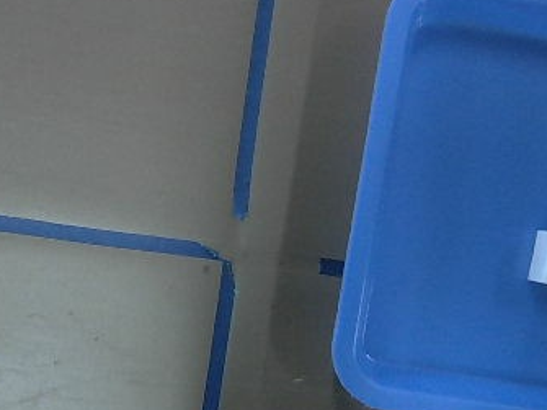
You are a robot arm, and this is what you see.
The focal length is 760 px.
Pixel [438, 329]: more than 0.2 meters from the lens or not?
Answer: yes
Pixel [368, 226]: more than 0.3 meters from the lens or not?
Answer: yes
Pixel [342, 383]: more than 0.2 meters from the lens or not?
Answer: yes
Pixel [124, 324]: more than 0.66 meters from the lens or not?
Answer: no
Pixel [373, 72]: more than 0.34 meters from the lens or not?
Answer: yes
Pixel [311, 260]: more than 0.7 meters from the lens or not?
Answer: no
